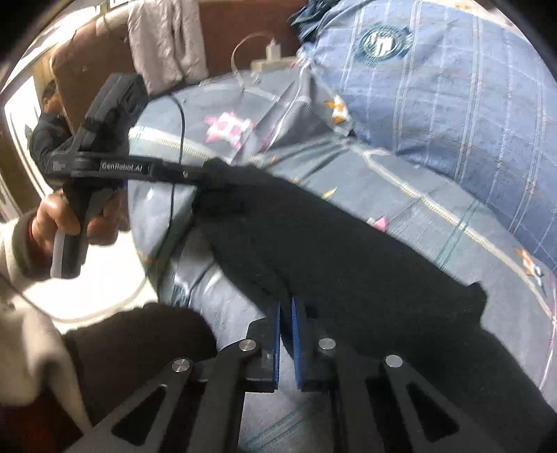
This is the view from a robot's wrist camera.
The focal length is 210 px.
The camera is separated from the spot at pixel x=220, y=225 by 22.6cm.
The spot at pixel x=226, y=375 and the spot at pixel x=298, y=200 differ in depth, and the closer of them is the spot at pixel x=226, y=375.
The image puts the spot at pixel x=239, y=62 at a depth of 42.6cm.
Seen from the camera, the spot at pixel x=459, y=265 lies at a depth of 17.4cm.
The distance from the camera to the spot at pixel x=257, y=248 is 19.8cm.
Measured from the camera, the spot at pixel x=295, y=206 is 22.0cm away.
